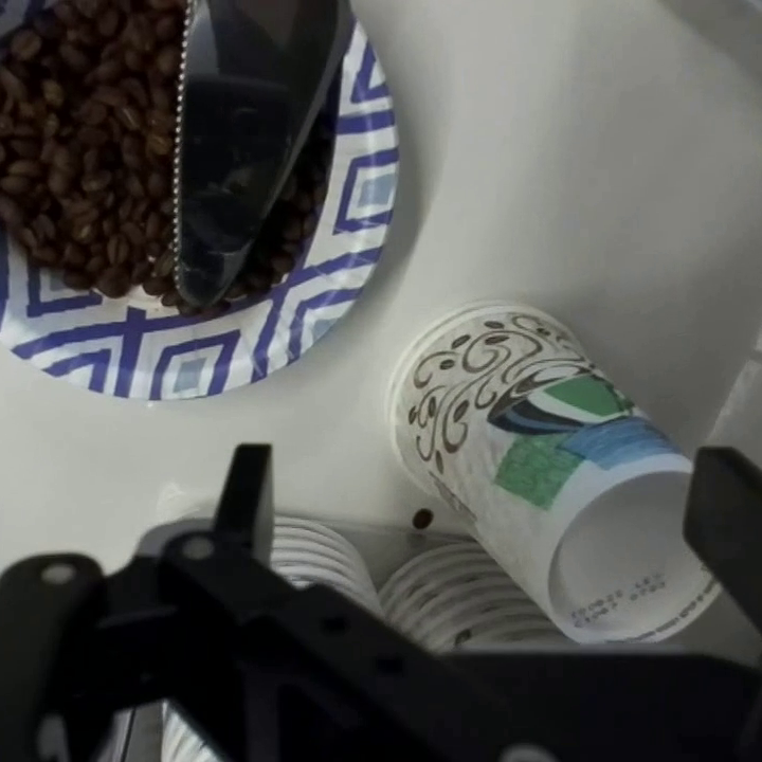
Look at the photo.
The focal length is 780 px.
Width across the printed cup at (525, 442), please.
6.4cm

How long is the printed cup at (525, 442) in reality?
13.6cm

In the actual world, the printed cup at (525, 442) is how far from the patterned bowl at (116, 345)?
13.8cm

